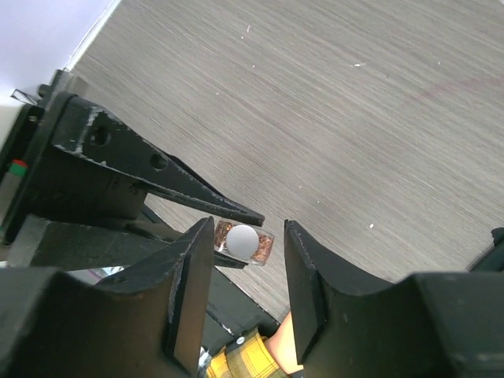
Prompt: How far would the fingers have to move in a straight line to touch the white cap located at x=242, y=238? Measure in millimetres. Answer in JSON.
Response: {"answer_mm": 9}

